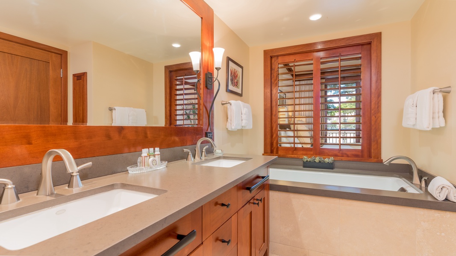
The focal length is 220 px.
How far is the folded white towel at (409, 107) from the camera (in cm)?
202.3
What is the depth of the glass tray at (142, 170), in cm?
123.1
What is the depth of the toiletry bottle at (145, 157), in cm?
125.5
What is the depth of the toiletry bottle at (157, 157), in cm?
135.0
